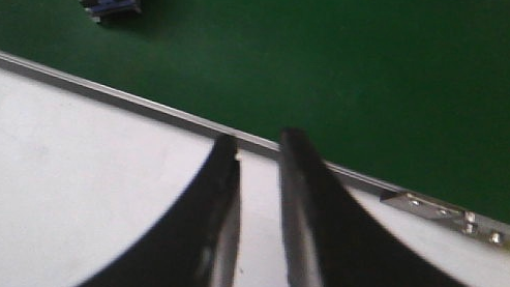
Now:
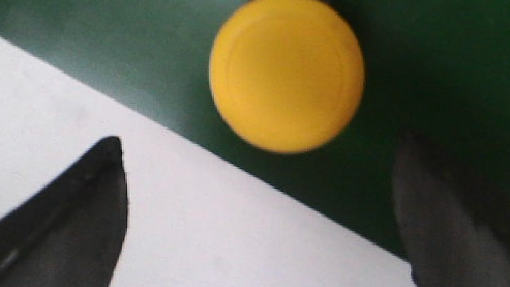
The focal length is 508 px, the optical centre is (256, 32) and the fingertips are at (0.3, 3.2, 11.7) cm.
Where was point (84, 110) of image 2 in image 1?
[45, 148]
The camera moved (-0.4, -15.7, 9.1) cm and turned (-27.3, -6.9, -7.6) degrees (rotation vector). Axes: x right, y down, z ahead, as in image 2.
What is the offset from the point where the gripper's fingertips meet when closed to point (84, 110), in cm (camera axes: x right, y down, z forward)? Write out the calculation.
Same point in image 1: (45, 148)
Lens distortion: small
Without the rotation = (45, 148) rotated by (27.3, 6.9, 7.6) degrees = (114, -123)
Parallax in y = -123 − 110 = -233 px
Pixels from centre = -123 − 32 = -155 px
Depth = (focal length × move down − pixels from centre × move ahead) ÷ parallax = (508 × (-15.7) − (-155) × 9.1) ÷ (-233) = (-7975.6 − (-1410.5)) ÷ (-233) = -6565.1 ÷ (-233) = 28.2 cm
Right of the camera = (x − centre x) × depth ÷ focal length = (84 − 256) × 28.2 ÷ 508 = -9.5 cm
Down from the camera = (y − centre y) × depth ÷ focal length = (110 − 32) × 28.2 ÷ 508 = 4.3 cm
Offset = (right, down, depth) − fingertips = (-9.5, 4.3, 28.2) − (0.3, 3.2, 11.7) = (-9.8, 1.1, 16.5) cm
Is that point where the fingertips would close? no
